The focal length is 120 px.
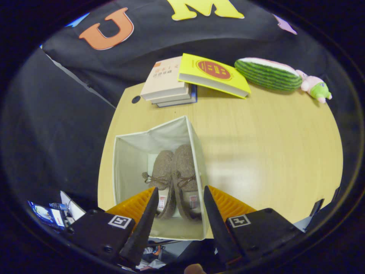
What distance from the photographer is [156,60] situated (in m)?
0.513

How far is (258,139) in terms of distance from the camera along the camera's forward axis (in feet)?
1.083

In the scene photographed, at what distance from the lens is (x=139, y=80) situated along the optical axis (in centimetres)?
64.4

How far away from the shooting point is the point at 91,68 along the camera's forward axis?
47.6cm

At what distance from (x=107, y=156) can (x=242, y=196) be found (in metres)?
0.565

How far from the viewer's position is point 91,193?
0.740 m

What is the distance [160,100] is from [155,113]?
0.081 metres

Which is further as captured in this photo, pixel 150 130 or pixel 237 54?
pixel 237 54

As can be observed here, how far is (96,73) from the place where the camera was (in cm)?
53.1

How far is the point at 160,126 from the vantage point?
0.245 m

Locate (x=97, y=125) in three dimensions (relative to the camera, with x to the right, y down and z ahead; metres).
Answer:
(-0.658, -0.107, 0.786)

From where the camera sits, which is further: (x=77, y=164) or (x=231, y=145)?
(x=77, y=164)

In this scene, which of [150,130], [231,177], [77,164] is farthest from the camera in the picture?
[77,164]

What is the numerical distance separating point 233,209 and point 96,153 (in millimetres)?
1052

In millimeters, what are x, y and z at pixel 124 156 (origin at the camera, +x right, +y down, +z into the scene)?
(-148, 56, 286)

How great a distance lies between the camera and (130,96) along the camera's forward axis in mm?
626

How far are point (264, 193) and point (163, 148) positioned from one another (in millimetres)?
342

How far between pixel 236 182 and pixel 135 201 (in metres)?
0.294

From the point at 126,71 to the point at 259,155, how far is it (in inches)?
31.34

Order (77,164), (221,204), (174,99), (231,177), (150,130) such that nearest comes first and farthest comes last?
(221,204) → (150,130) → (231,177) → (174,99) → (77,164)

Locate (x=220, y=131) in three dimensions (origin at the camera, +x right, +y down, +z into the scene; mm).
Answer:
(123, -22, 385)

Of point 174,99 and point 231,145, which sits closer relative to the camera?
point 231,145

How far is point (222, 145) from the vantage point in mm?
363
